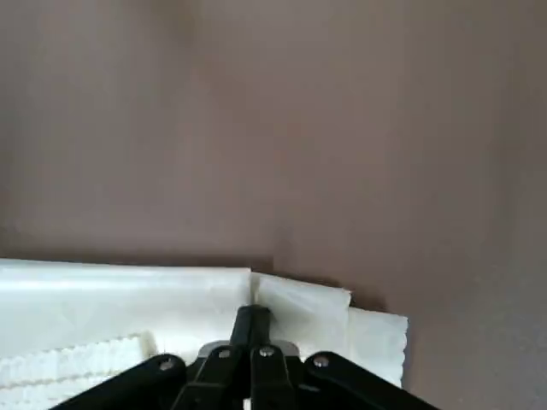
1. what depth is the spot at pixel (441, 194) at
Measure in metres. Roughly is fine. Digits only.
0.15
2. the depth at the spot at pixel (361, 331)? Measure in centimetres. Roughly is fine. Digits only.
15
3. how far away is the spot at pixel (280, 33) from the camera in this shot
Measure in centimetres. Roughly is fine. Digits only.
16
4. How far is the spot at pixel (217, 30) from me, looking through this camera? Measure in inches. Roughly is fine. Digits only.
7
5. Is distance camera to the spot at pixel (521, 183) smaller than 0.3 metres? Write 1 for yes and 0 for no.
1
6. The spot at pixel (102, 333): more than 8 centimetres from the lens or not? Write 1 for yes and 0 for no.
1
